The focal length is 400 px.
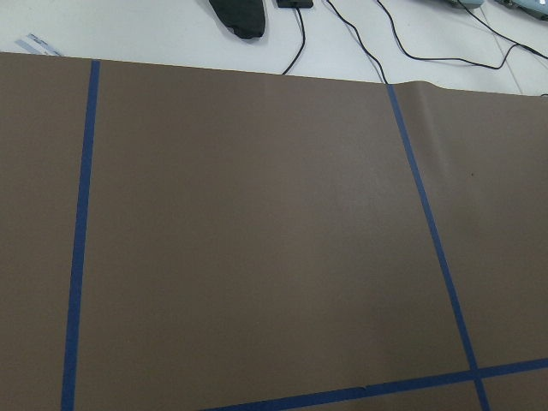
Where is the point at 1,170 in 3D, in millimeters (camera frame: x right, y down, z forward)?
(-273, -36, 397)

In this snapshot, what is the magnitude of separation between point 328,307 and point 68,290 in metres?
0.254

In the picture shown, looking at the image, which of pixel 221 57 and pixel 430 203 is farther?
pixel 221 57

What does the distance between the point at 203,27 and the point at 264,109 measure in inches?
10.97

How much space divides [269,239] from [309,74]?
0.387 m

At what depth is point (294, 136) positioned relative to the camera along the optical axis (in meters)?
0.504

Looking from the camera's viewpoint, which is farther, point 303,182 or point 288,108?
point 288,108

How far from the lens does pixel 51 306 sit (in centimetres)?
35.7

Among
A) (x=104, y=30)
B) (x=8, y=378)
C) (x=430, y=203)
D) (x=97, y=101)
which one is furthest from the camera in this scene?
(x=104, y=30)

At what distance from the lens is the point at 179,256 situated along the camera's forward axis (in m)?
0.404

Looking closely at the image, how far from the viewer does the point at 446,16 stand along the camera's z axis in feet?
2.915

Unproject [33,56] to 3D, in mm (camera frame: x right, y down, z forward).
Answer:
(-280, -175, 461)

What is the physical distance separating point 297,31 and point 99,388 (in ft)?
2.168

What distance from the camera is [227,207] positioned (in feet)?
1.444

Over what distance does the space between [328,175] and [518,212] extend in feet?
0.904

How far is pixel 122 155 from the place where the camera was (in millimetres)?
436

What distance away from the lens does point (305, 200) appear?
46.8cm

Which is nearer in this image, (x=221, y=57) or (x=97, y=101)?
(x=97, y=101)

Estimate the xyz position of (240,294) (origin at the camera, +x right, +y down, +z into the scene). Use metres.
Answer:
(-0.034, 0.088, 0.403)

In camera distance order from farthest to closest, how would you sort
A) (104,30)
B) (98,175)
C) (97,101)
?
(104,30) → (97,101) → (98,175)

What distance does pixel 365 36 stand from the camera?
2.588 feet

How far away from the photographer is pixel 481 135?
58.7 centimetres

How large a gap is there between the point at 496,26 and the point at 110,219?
0.965 m
